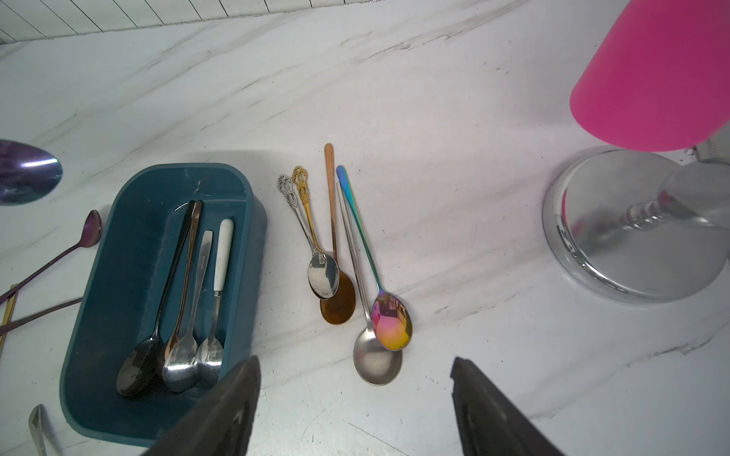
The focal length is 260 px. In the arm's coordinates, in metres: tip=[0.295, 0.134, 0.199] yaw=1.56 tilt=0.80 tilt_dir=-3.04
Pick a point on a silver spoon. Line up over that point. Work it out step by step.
Silver spoon: at (323, 271)
Where the gripper would land: (376, 341)
Error right in the image ≈ -0.056 m
Error up in the image ≈ 0.065 m
Image right, in the arm's axes = (cos(yaw), sin(yaw)) = (cos(1.56), sin(1.56)) = (0.011, 1.000)
Image up, in the arm's axes = (-sin(yaw), cos(yaw)) = (-1.000, 0.011)
Move = error right × image right + error up × image up = -0.056 × (0.011, 1.000) + 0.065 × (-1.000, 0.011) = (-0.066, -0.055) m
Target = tip + move = (0.295, 0.134) + (-0.066, -0.055) = (0.229, 0.079) m
Distance to move = √((-0.066)² + (-0.055)²) = 0.086 m
Lined up before moving (within 0.02 m)? 0.086 ≥ 0.02, so no
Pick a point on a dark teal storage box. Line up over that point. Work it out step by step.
Dark teal storage box: at (115, 320)
Where the gripper would land: (376, 341)
Error right in the image ≈ -0.282 m
Error up in the image ≈ 0.018 m
Image right, in the arm's axes = (cos(yaw), sin(yaw)) = (cos(1.56), sin(1.56)) = (0.011, 1.000)
Image up, in the arm's axes = (-sin(yaw), cos(yaw)) = (-1.000, 0.011)
Move = error right × image right + error up × image up = -0.282 × (0.011, 1.000) + 0.018 × (-1.000, 0.011) = (-0.021, -0.282) m
Target = tip + move = (0.295, 0.134) + (-0.021, -0.282) = (0.274, -0.148) m
Distance to move = √((-0.021)² + (-0.282)²) = 0.283 m
Lined up before moving (within 0.02 m)? 0.283 ≥ 0.02, so no
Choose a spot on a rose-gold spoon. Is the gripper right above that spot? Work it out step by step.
Rose-gold spoon: at (92, 225)
Where the gripper would land: (376, 341)
Error right in the image ≈ -0.387 m
Error up in the image ≈ 0.133 m
Image right, in the arm's axes = (cos(yaw), sin(yaw)) = (cos(1.56), sin(1.56)) = (0.011, 1.000)
Image up, in the arm's axes = (-sin(yaw), cos(yaw)) = (-1.000, 0.011)
Move = error right × image right + error up × image up = -0.387 × (0.011, 1.000) + 0.133 × (-1.000, 0.011) = (-0.137, -0.386) m
Target = tip + move = (0.295, 0.134) + (-0.137, -0.386) = (0.158, -0.252) m
Distance to move = √((-0.137)² + (-0.386)²) = 0.410 m
Lined up (within 0.02 m)? 0.410 ≥ 0.02, so no
